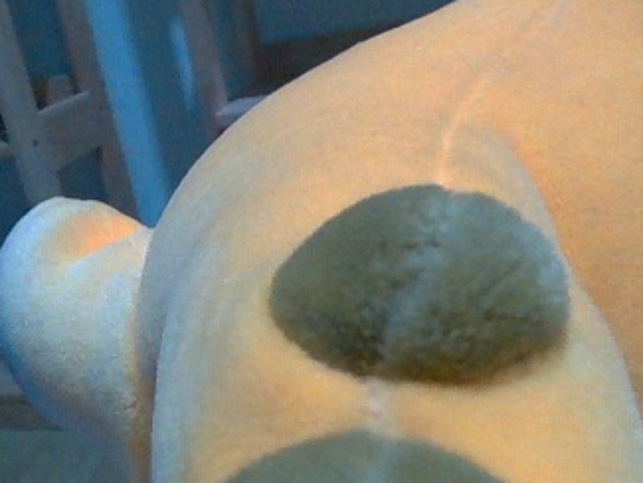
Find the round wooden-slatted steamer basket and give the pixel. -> No round wooden-slatted steamer basket visible
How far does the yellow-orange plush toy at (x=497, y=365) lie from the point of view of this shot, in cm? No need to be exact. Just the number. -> 7
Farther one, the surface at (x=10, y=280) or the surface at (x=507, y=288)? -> surface at (x=10, y=280)
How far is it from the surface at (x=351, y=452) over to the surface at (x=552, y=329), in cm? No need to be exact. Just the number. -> 2
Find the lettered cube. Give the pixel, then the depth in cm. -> No lettered cube visible
